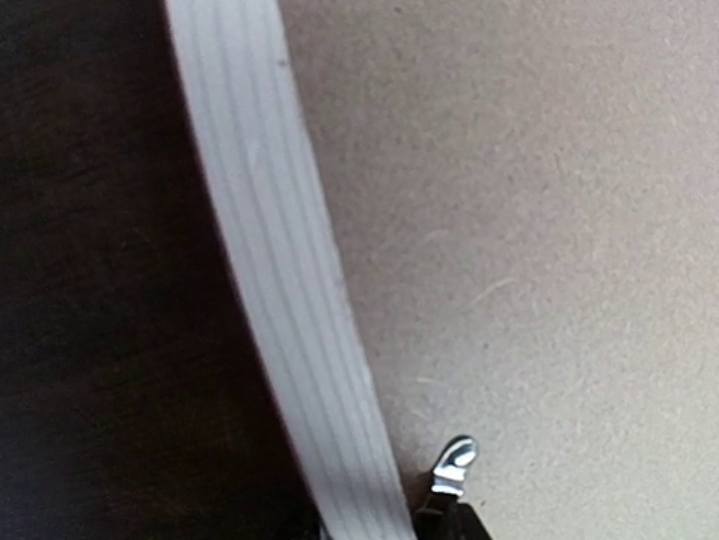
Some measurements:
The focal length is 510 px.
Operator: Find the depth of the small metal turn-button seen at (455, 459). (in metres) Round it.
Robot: approx. 0.09 m
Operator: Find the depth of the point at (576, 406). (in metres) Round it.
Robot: approx. 0.10 m
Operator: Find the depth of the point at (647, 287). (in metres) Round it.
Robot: approx. 0.10 m
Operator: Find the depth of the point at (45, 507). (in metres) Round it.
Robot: approx. 0.08 m
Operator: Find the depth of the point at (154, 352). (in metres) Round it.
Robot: approx. 0.08 m
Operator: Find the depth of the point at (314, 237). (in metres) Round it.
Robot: approx. 0.06 m
